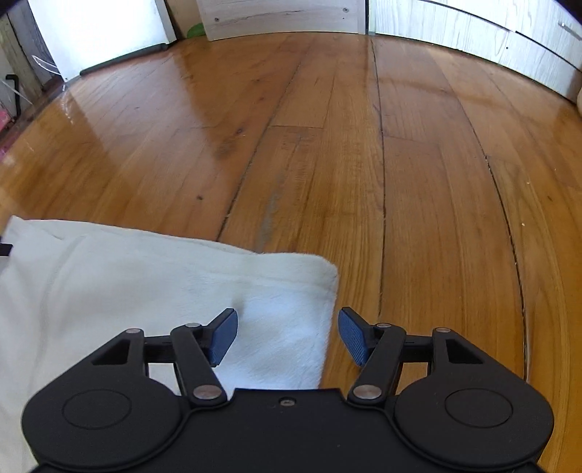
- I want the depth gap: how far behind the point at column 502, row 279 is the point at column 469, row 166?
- Depth difference is 6 cm.
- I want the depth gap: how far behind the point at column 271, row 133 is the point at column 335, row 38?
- Depth difference is 17 cm.
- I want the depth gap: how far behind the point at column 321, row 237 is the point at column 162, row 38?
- Depth difference is 38 cm.
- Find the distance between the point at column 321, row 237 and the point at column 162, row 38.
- Estimated: 87 cm.
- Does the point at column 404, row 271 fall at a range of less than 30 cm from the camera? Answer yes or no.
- yes
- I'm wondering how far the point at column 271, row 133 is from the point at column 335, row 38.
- roughly 40 cm
